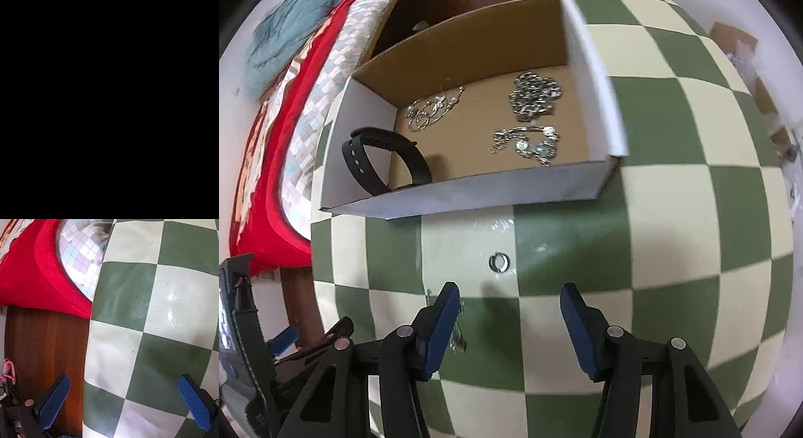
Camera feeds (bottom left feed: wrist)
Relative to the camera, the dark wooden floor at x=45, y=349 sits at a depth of 35.1 inches.
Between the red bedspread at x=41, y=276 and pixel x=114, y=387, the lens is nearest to pixel x=114, y=387.
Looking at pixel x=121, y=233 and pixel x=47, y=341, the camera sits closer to pixel x=121, y=233.
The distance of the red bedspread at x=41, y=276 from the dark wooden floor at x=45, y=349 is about 31.0 inches.
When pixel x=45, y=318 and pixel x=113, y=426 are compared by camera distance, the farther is pixel x=45, y=318.
